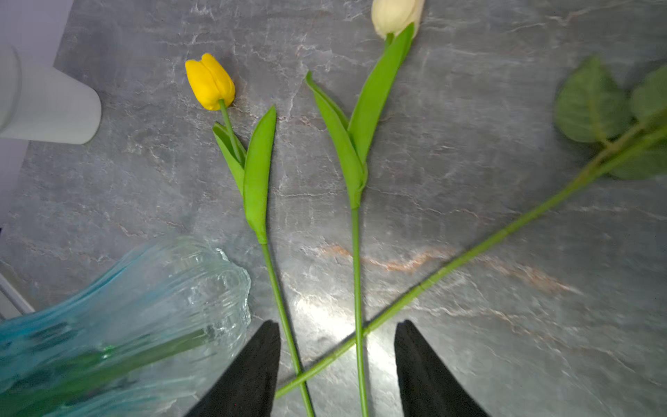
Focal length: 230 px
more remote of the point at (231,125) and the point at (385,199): point at (231,125)
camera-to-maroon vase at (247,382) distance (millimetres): Not in frame
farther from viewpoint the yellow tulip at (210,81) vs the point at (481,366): yellow tulip at (210,81)
